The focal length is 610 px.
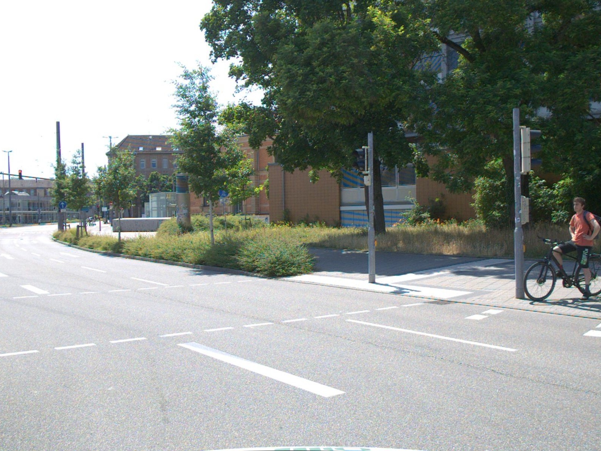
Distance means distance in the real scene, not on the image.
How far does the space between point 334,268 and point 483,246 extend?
5.36 m

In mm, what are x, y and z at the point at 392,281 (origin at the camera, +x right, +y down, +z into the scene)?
(2269, 1312, 15039)

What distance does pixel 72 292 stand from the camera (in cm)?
1398

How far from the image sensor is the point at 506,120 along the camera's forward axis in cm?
1892

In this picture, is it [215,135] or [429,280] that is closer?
[429,280]

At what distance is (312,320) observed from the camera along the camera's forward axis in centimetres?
972

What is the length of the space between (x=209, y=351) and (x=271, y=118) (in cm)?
2142

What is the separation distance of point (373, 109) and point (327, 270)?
6237 mm

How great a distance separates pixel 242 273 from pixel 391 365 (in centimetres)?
1201

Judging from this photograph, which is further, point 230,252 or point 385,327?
point 230,252

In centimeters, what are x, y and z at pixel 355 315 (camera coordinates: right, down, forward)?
(91, 143, 1011)

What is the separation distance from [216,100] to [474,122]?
8703 millimetres

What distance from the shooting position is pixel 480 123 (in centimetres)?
1958

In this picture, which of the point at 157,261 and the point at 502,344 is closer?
the point at 502,344

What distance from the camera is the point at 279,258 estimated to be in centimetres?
1742

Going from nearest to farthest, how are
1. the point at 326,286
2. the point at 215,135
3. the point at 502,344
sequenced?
the point at 502,344, the point at 326,286, the point at 215,135

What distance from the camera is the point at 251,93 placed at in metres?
31.1

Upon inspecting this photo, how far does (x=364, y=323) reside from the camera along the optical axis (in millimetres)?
9525

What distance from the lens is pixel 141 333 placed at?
8613mm

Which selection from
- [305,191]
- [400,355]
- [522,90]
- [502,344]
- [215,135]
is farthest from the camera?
[305,191]

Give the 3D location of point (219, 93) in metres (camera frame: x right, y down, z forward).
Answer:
(-2.97, -4.66, 22.32)

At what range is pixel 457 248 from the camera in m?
20.7

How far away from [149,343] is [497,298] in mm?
6979
